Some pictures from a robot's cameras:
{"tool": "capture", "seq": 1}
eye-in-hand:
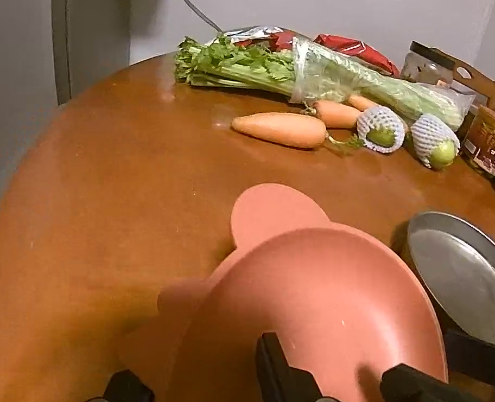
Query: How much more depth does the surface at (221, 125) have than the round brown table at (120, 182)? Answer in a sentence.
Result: From the viewpoint, the surface at (221, 125) is farther than the round brown table at (120, 182) by approximately 4.1 inches.
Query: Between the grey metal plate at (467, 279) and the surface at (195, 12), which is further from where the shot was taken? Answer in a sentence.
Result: Of the surface at (195, 12) and the grey metal plate at (467, 279), the one farther from the camera is the surface at (195, 12).
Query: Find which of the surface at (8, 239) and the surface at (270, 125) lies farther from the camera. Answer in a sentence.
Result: Between the surface at (8, 239) and the surface at (270, 125), the greater distance from the camera belongs to the surface at (270, 125).
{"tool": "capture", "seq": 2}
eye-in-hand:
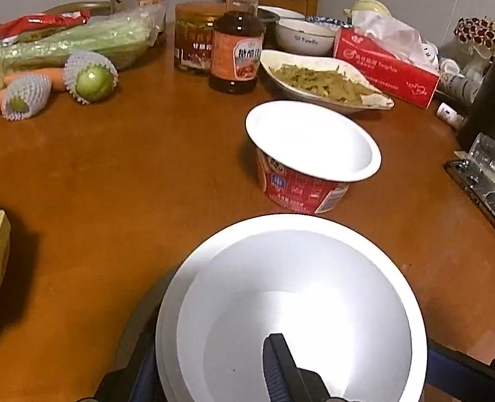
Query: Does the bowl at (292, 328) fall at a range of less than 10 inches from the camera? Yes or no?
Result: yes
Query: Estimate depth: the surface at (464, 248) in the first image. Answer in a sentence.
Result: Along the camera's viewing axis, the surface at (464, 248) in the first image is 10.2 inches out.
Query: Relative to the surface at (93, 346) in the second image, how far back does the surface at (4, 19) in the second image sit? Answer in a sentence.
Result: The depth of the surface at (4, 19) in the second image exceeds that of the surface at (93, 346) in the second image by 29.7 inches.
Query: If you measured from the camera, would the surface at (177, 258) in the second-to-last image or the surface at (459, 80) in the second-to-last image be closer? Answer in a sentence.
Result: Depth-wise, of the surface at (177, 258) in the second-to-last image and the surface at (459, 80) in the second-to-last image, the nearer is the surface at (177, 258) in the second-to-last image.
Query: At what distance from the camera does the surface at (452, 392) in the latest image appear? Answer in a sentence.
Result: The surface at (452, 392) in the latest image has a depth from the camera of 4.1 inches.
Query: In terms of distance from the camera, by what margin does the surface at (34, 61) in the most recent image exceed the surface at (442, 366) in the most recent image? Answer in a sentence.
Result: Along the optical axis, the surface at (34, 61) in the most recent image is offset behind the surface at (442, 366) in the most recent image by 8.9 inches.
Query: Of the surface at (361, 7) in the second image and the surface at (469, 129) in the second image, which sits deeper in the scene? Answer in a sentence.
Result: Out of the surface at (361, 7) in the second image and the surface at (469, 129) in the second image, the one further from the camera is the surface at (361, 7) in the second image.
